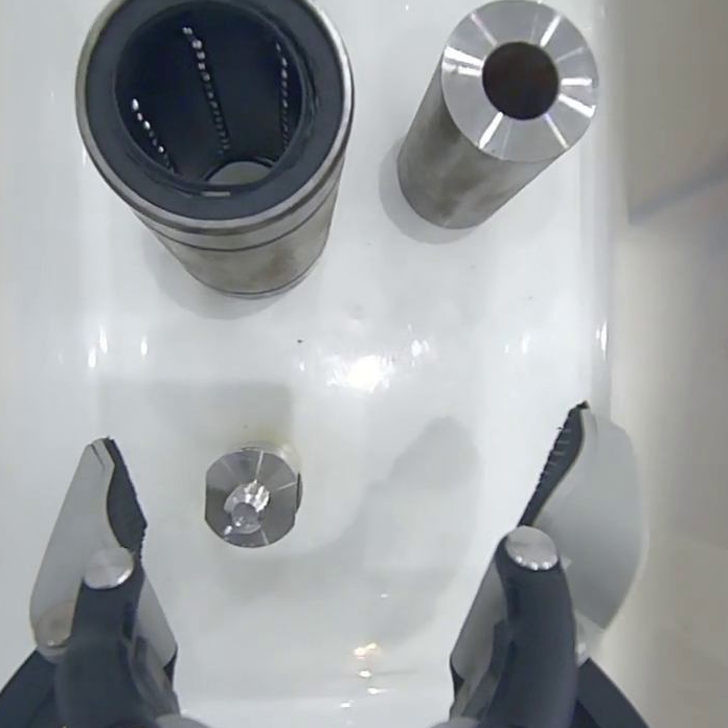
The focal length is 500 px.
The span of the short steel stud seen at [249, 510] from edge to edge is 2.4 cm.
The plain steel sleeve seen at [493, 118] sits 11.2 cm from the camera.
